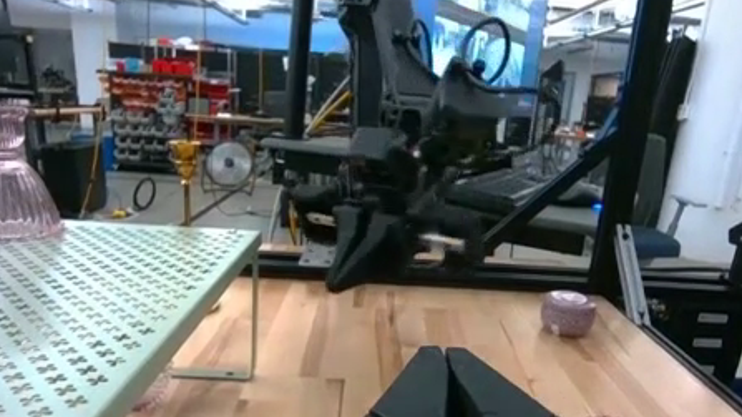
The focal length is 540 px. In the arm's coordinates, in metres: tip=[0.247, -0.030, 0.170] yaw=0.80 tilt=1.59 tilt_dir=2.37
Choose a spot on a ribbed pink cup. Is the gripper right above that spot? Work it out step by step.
Ribbed pink cup: pixel (5, 211)
Where the gripper would land: below the image
Error right in the image ≈ -0.258 m
Error up in the image ≈ 0.235 m
Image right, in the arm's axes = (cos(yaw), sin(yaw)) = (cos(0.80), sin(0.80)) = (0.697, 0.717)
Image up, in the arm's axes = (-sin(yaw), cos(yaw)) = (-0.717, 0.697)
Move = error right × image right + error up × image up = -0.258 × (0.697, 0.717) + 0.235 × (-0.717, 0.697) = (-0.348, -0.021) m
New position = tip + move = (0.247, -0.030) + (-0.348, -0.021) = (-0.101, -0.051) m
Length of the move = √((-0.348)² + (-0.021)²) = 0.349 m
Lined up (within 0.02 m)? 0.349 ≥ 0.02, so no
